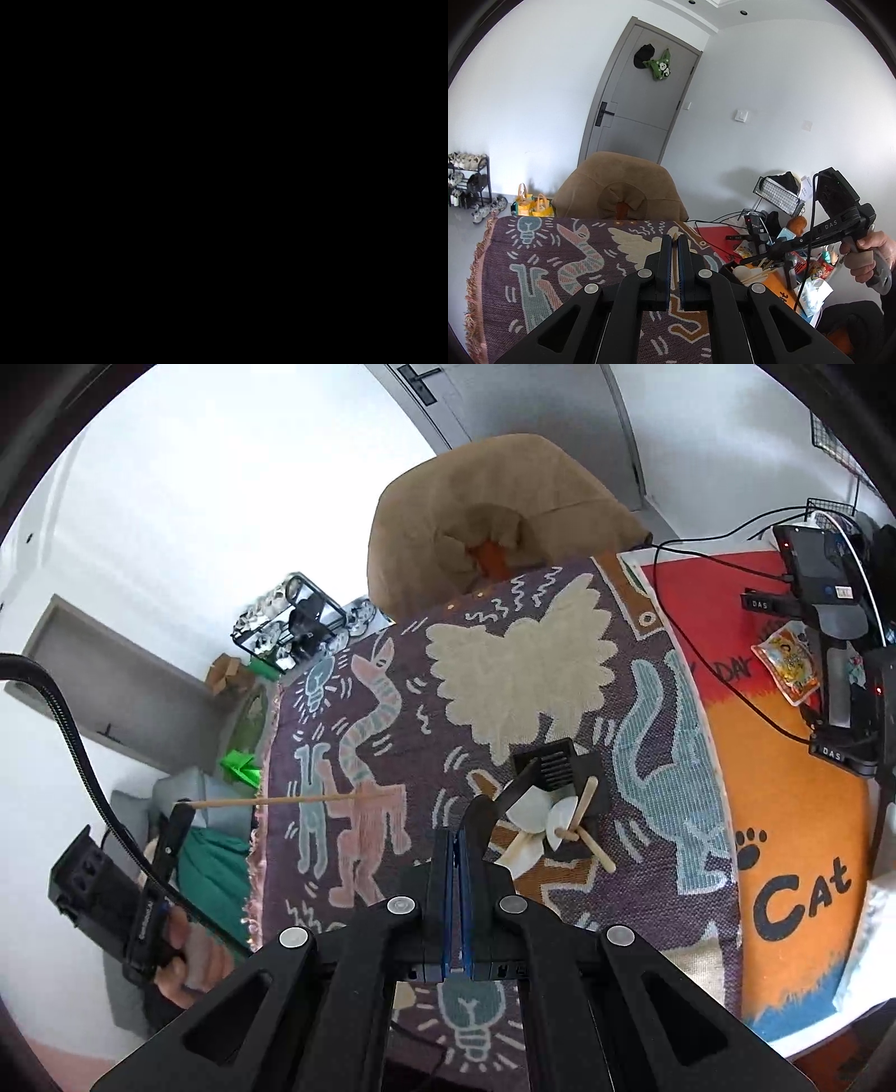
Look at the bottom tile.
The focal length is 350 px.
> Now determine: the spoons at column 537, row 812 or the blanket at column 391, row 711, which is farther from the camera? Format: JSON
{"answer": "blanket"}
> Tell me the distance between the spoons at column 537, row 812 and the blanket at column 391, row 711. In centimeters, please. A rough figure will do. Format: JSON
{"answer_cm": 32}
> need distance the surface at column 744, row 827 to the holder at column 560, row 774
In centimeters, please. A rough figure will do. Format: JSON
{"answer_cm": 21}
